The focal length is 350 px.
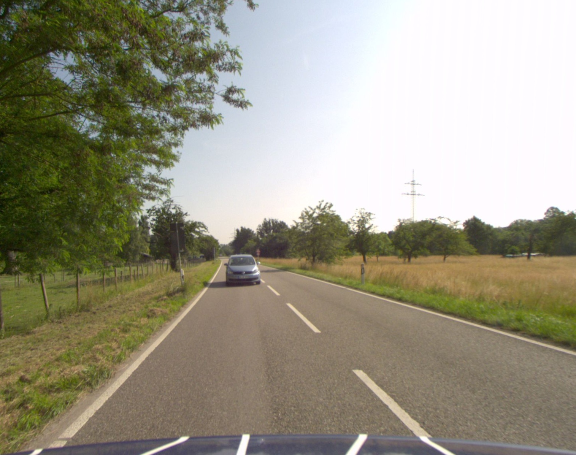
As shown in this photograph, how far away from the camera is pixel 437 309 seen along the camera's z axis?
29.3ft

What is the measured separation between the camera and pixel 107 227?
882 cm

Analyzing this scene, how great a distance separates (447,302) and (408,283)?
5.53 metres

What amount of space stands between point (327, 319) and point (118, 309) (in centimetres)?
769

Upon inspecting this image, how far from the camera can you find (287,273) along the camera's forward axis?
24817mm

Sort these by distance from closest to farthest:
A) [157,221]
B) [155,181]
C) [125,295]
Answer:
[155,181]
[125,295]
[157,221]

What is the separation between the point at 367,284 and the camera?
50.1 feet

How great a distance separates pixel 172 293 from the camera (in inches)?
508

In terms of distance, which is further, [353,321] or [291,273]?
[291,273]

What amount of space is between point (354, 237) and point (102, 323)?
135ft

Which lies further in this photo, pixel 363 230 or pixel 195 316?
pixel 363 230

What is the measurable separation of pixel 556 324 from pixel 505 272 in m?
26.8

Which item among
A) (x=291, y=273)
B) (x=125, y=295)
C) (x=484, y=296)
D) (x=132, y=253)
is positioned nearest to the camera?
(x=484, y=296)

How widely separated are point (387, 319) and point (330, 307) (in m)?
2.04

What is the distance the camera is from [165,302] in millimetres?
11206

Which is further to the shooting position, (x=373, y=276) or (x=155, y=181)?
(x=373, y=276)

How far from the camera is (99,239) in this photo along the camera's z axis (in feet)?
33.9

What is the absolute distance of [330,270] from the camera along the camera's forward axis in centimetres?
2503

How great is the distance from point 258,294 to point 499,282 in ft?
58.5

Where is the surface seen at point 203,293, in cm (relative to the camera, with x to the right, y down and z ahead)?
(-385, 295, 1500)

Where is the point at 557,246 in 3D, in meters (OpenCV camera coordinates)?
(59.17, 4.71, 85.07)

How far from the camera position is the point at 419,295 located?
35.7ft

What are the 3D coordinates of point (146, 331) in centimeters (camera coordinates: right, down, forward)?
(-303, 221, 688)
